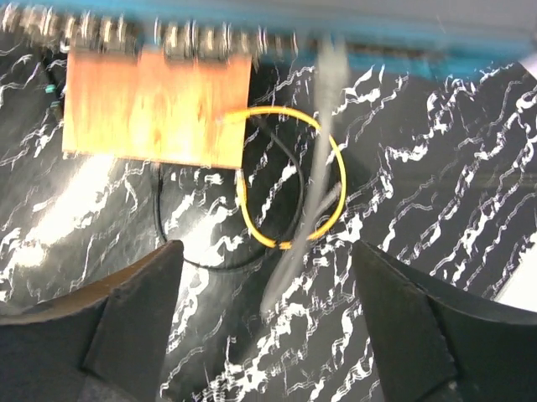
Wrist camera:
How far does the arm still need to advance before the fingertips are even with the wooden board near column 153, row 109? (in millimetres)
277 mm
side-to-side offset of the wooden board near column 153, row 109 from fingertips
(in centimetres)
14.6 cm left
